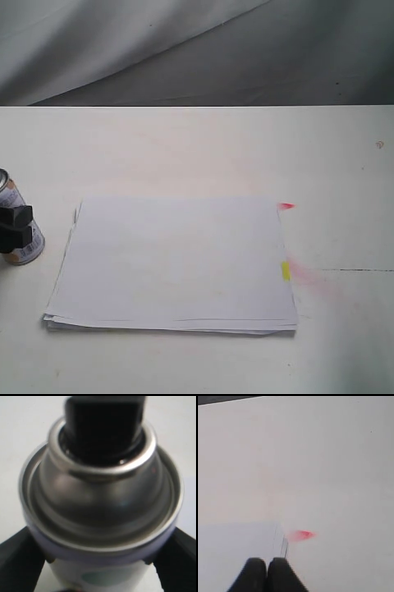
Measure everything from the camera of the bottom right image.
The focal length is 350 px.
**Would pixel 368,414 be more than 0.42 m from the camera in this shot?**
yep

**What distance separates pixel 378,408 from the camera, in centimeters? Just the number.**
54.0

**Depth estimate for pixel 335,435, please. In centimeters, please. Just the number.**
52.3

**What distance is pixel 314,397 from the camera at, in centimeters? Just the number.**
60.1

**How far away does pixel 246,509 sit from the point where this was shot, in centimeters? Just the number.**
46.7

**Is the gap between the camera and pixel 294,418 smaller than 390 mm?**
nope

